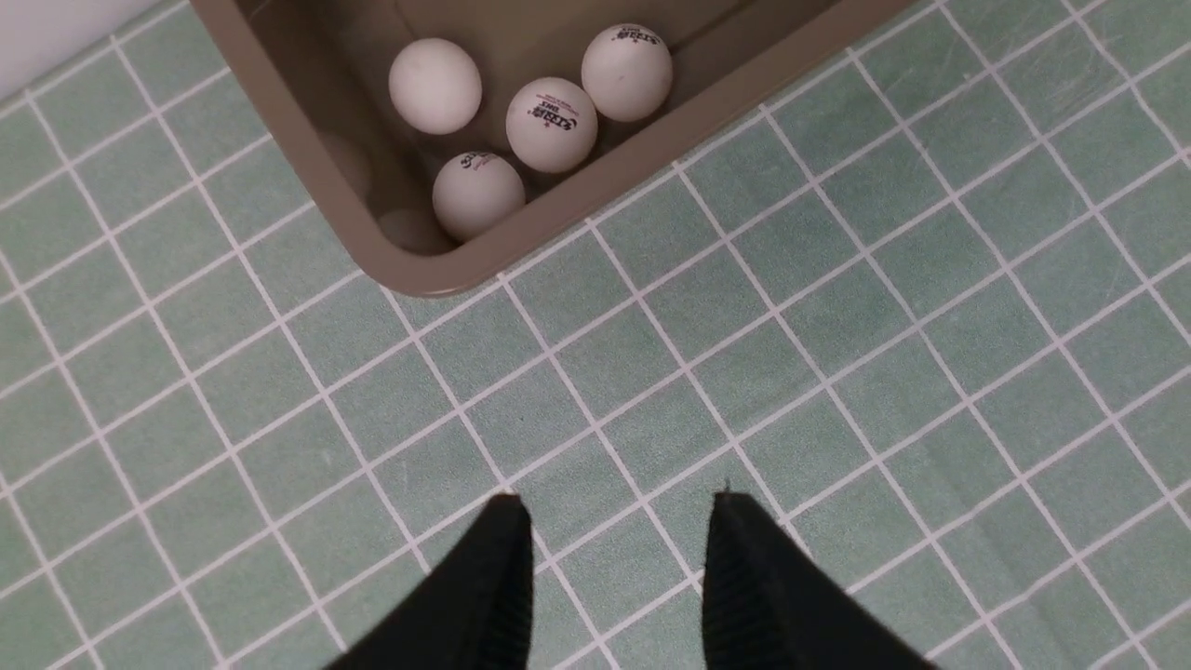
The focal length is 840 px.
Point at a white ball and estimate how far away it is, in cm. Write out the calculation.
Location: (435, 89)
Endpoints: (435, 38), (435, 134)
Apparent size = 134 − 38 = 96 px
True size ≈ 4.0 cm
Depth = focal length × true size / apparent size = 840 × 4.0 / 96 = 35.0 cm
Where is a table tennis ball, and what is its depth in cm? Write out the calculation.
Location: (626, 59)
Endpoints: (590, 96), (666, 47)
Apparent size = √((666 − 590)² + (96 − 47)²) = 90 px
True size ≈ 3.8 cm
Depth = focal length × true size / apparent size = 840 × 3.8 / 90 = 35.5 cm
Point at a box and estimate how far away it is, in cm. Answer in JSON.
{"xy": [308, 49], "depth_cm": 35.9}
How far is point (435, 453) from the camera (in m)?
0.37
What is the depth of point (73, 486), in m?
0.38
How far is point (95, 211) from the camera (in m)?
0.40
